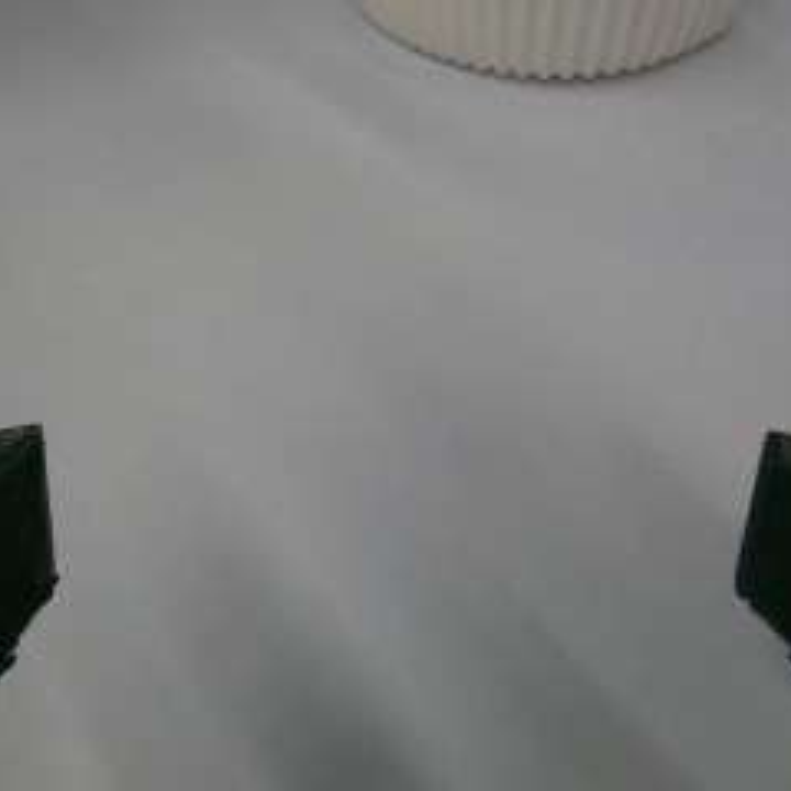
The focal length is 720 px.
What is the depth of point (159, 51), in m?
0.282
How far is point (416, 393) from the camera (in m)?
0.163
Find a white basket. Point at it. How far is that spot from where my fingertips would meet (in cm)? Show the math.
Where the fingertips would meet: at (378, 437), depth ≈ 11.2 cm
White basket: at (548, 37), depth ≈ 21.9 cm
Forward = object depth − fingertip depth = 21.9 − 11.2 = 10.7 cm
Right of the fingertips ≈ 6.1 cm
Down from the fingertips ≈ -11.6 cm
Total distance = √(forward² + right² + down²) = √(10.7² + 6.1² + (-11.6)²) = 16.9 cm
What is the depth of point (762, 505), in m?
0.084
